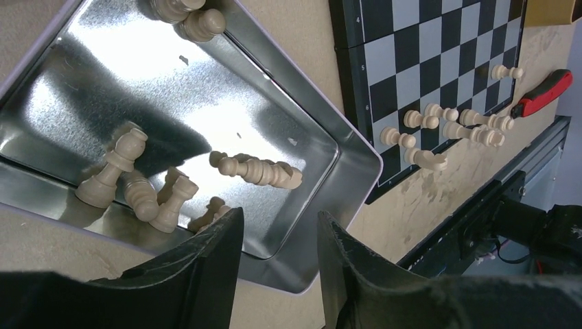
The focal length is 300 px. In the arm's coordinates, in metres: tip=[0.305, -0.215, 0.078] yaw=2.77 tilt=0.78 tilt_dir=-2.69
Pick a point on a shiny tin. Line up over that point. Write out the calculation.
Shiny tin: pixel (344, 147)
Where the gripper would land: (229, 177)
Gap right in the image ~ 0.097 m
Gap up in the image ~ 0.010 m
Image right, in the arm's axes = (cos(yaw), sin(yaw)) = (cos(2.77), sin(2.77)) = (-0.932, 0.363)
Image up, in the arm's axes = (-sin(yaw), cos(yaw)) = (-0.363, -0.932)
Move = gap right * image right + gap up * image up = 0.097 * (-0.932, 0.363) + 0.010 * (-0.363, -0.932) = (-0.094, 0.026) m
Goal = tip + move = (0.305, -0.215) + (-0.094, 0.026) = (0.211, -0.189) m
Length of the move = sqrt((-0.094)**2 + 0.026**2) = 0.098 m
Already lined up (within 0.02 m)? 0.098 >= 0.02, so no
